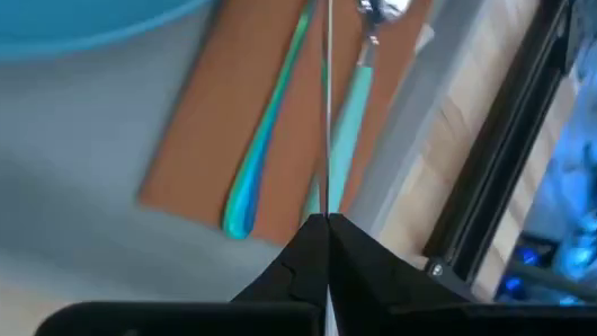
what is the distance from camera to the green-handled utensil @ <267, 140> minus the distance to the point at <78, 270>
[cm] 3.8 cm
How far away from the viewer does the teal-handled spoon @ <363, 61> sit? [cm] 20.8 cm
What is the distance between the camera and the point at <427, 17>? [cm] 24.2 cm
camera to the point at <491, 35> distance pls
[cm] 32.7 cm
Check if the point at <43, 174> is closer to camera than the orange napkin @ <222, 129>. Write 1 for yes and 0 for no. 1
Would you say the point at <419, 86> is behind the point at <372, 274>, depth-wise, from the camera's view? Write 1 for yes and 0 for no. 1
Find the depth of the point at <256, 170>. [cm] 17.9 cm
